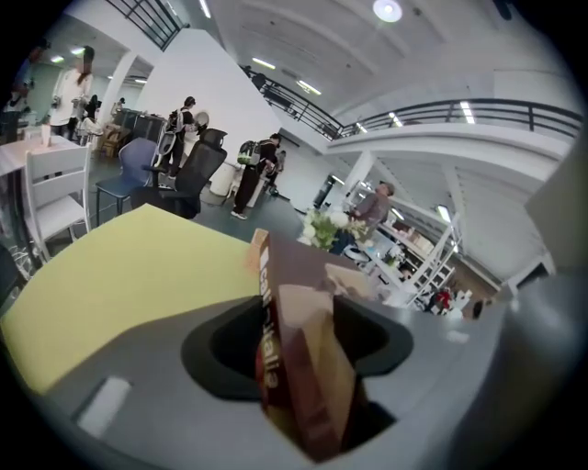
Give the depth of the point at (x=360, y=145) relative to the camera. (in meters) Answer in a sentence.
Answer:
In camera coordinates, the point at (x=360, y=145) has a depth of 2.79 m.
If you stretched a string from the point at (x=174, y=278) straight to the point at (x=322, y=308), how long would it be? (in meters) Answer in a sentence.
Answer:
From the point at (x=174, y=278) to the point at (x=322, y=308) it is 0.37 m.
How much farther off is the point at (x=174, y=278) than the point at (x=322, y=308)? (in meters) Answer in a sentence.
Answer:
Depth-wise, the point at (x=174, y=278) exceeds the point at (x=322, y=308) by 0.17 m.
